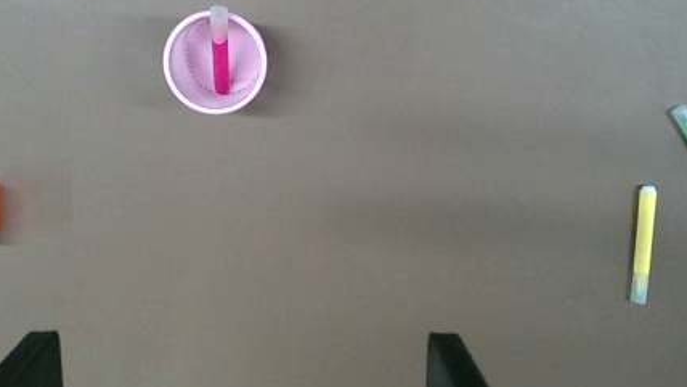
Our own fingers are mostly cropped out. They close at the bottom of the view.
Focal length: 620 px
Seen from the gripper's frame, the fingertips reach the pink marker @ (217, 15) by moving 0.047 metres to the left, 0.131 metres up and 0.376 metres forward.
